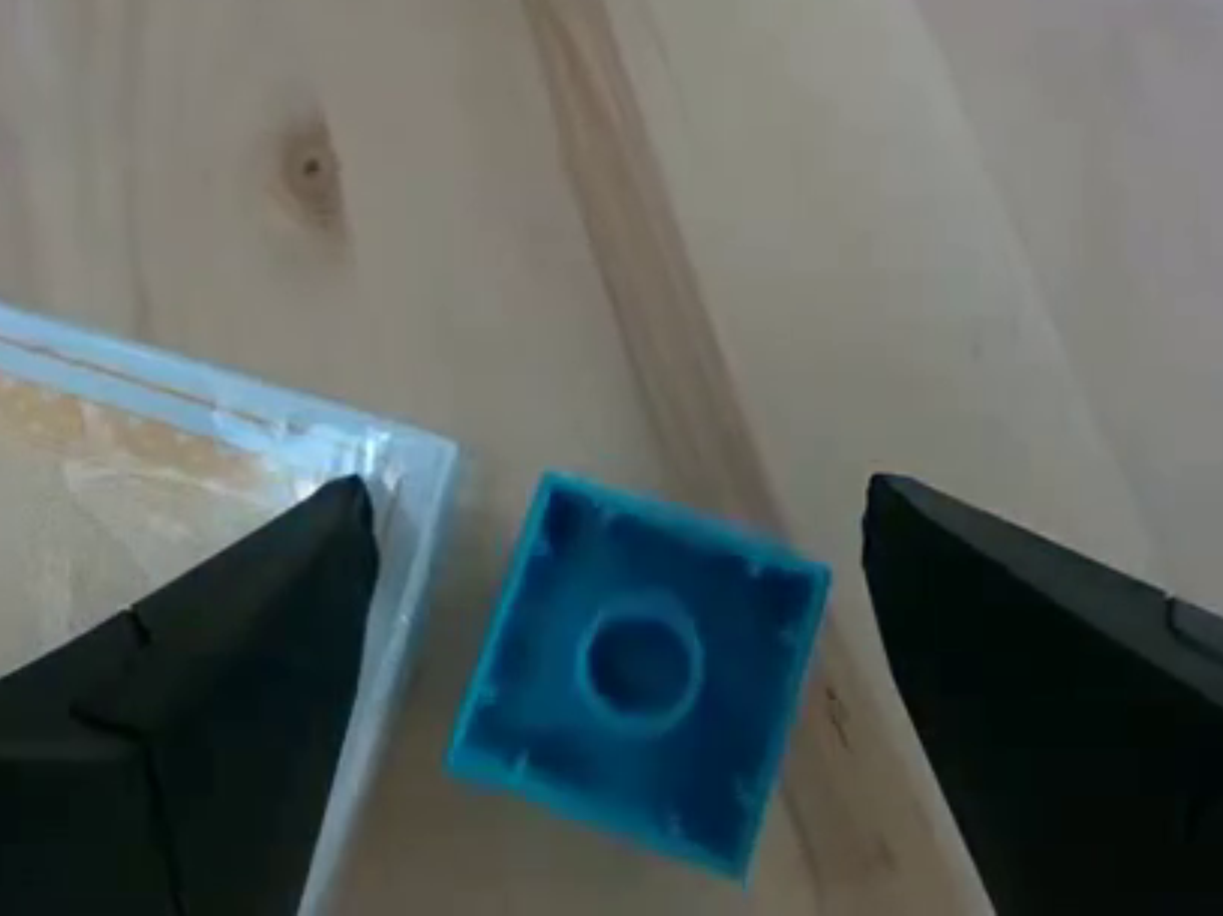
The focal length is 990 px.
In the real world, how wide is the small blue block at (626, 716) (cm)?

3.4cm.

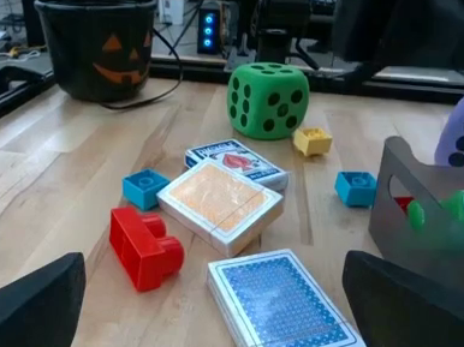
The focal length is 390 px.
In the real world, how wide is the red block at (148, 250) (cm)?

4.2cm.

